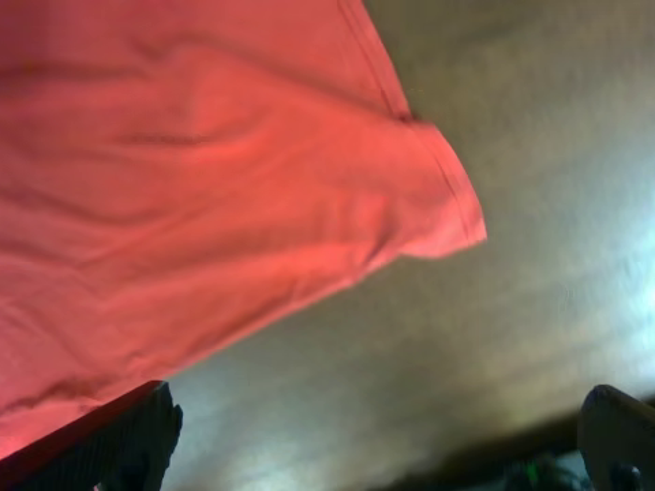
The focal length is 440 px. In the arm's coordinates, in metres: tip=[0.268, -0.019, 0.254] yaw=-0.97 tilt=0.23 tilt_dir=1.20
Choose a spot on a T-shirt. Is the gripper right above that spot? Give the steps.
T-shirt: at (197, 169)
Going straight down, the gripper lands at: (421, 210)
Error right in the picture ≈ -0.185 m
Error up in the picture ≈ 0.029 m
Picture right, in the arm's axes = (cos(yaw), sin(yaw)) = (cos(-0.97), sin(-0.97)) = (0.565, -0.825)
Picture up, in the arm's axes = (-sin(yaw), cos(yaw)) = (0.825, 0.565)
Move = error right × picture right + error up × picture up = -0.185 × (0.565, -0.825) + 0.029 × (0.825, 0.565) = (-0.081, 0.169) m
Target = tip + move = (0.268, -0.019) + (-0.081, 0.169) = (0.187, 0.150) m
Length of the move = √((-0.081)² + 0.169²) = 0.187 m
Lined up (within 0.02 m)? 0.187 ≥ 0.02, so no
